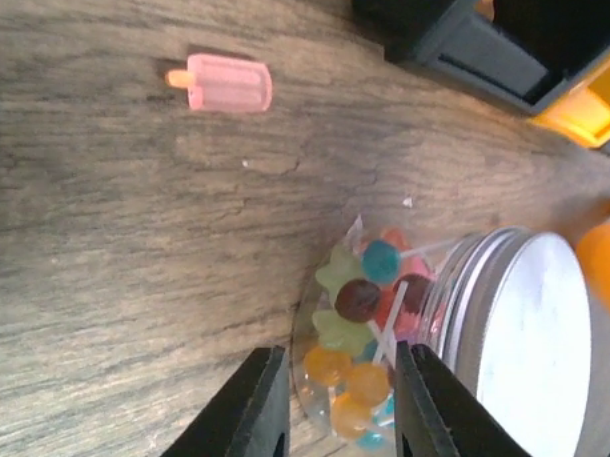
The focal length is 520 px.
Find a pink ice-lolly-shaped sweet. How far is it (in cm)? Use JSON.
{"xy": [235, 85], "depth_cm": 14.9}
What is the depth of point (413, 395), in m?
0.073
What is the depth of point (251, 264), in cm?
16.0
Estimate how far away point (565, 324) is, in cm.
16.1
